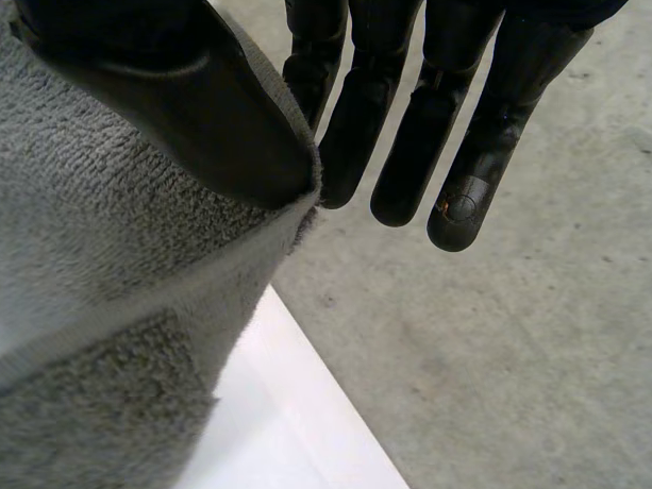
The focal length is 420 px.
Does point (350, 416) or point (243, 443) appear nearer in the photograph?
point (243, 443)

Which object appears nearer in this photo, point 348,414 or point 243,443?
point 243,443

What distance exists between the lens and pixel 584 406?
1.924ft

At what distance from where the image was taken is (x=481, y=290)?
2.060ft

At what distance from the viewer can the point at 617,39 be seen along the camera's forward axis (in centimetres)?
53.9

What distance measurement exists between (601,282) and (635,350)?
9.9 cm

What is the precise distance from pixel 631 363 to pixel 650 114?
1.079 ft

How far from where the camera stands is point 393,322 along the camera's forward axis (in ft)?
2.245

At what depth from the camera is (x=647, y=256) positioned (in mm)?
546

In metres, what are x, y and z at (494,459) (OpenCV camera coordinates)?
(0.257, 0.329, 0.639)

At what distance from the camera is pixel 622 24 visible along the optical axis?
53.6 centimetres

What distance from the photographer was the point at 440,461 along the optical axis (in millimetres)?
670

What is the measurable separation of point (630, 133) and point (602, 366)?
1.035 ft

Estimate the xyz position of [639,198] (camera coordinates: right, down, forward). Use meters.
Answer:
(0.411, -0.061, 0.544)

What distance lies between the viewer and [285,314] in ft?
2.432

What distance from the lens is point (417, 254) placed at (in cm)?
66.1

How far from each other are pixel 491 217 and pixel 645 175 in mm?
194

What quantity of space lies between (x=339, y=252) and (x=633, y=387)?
0.455 meters

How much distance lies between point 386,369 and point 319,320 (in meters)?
0.140

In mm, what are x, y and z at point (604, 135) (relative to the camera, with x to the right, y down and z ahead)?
(372, -146, 554)
